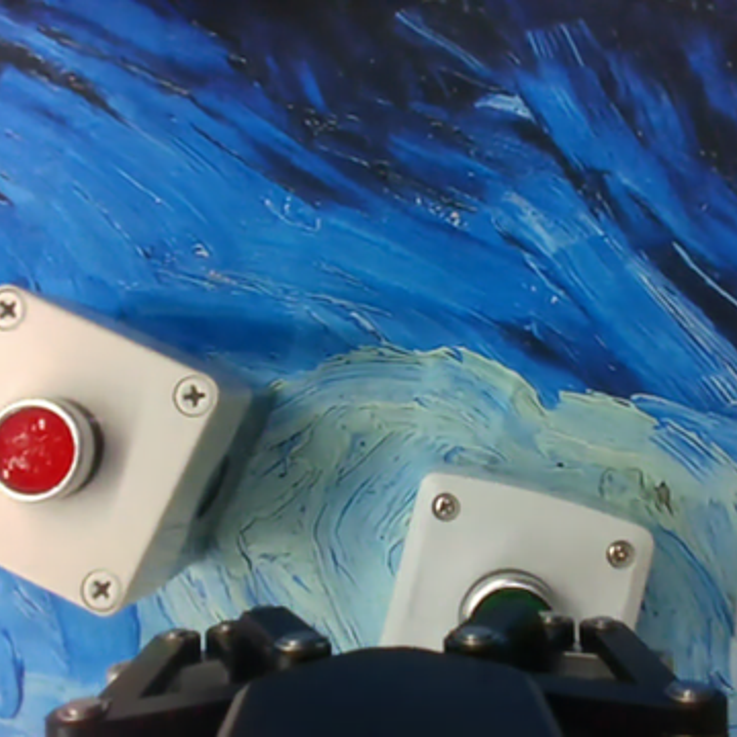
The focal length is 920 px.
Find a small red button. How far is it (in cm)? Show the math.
Location: (31, 439)
Edges: (19, 411), (46, 492)
Size in pixels = √((46 - 19)² + (492 - 411)²) = 85 px
Actual size ≈ 2.3 cm
Depth = focal length · actual size / size in pixels = 920 · 2.3 / 85 = 24.9 cm
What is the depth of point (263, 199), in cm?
34.8
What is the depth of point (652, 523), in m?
0.336
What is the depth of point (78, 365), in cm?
26.5
